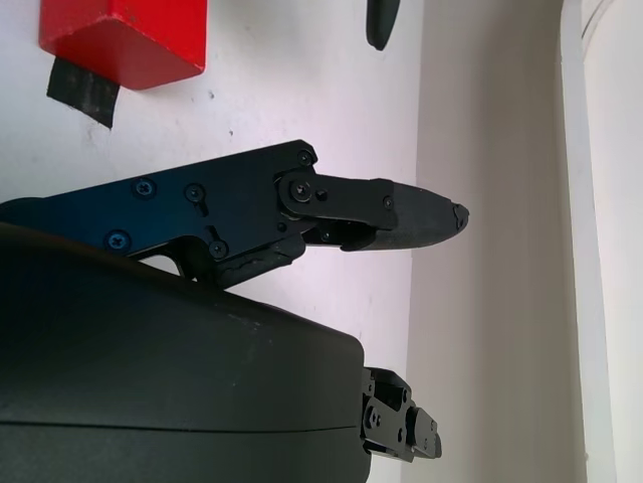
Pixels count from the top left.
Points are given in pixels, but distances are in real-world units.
- distance between point (389,223) and point (165,191): 5.5 centimetres
- distance from camera to point (182,197): 7.8 centimetres
- nearer the camera, point (165,191) or point (376,99): Point (165,191)
- farther item, point (81,96) vs point (389,223): Point (81,96)
